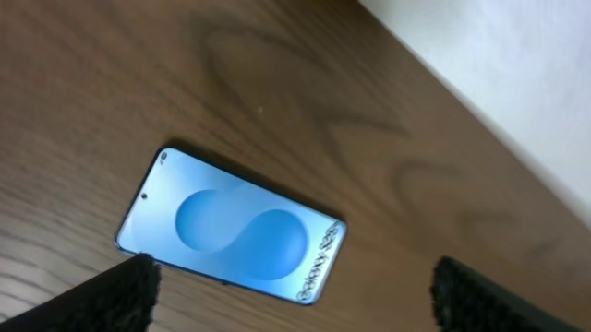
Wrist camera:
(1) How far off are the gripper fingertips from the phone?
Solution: It measures 12.5 cm.
